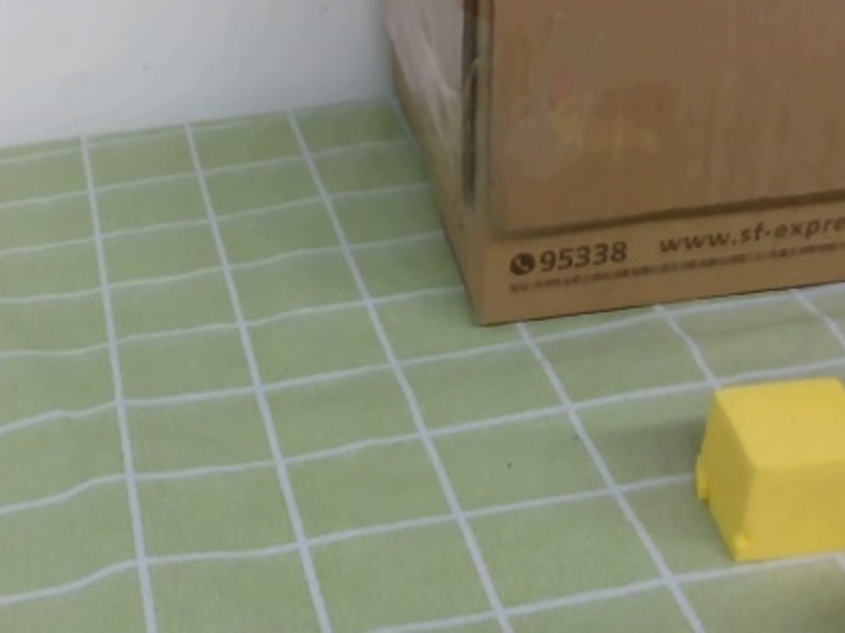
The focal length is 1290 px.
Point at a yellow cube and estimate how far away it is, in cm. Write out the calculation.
Position in the image: (790, 467)
Opposite edges: (781, 381), (800, 553)
Size in pixels = sqrt((800 - 781)^2 + (553 - 381)^2) = 173 px
Real size ≈ 4.8 cm
Depth = focal length * real size / size in pixels = 1290 * 4.8 / 173 = 35.8 cm
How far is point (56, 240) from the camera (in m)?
0.53
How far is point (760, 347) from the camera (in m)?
0.43
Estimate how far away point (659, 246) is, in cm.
43.6
